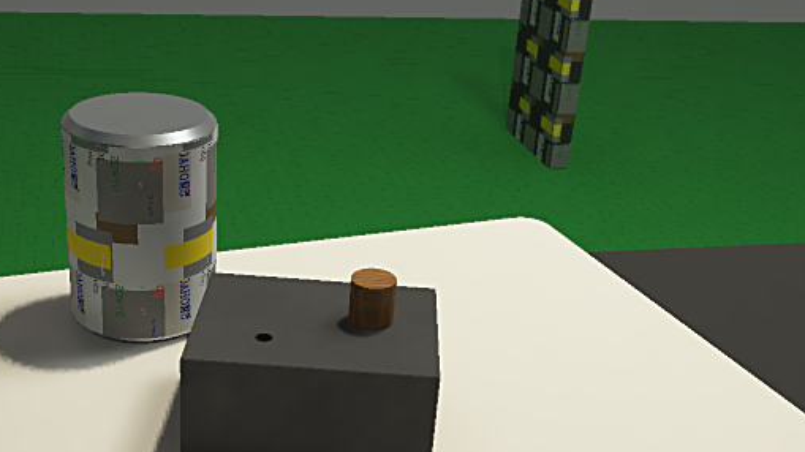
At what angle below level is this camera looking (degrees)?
23 deg
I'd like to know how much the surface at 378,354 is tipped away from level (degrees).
0 deg
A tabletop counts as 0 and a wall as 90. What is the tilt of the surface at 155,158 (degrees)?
90 deg
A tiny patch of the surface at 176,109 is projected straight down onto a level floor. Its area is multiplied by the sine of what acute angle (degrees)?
90 deg
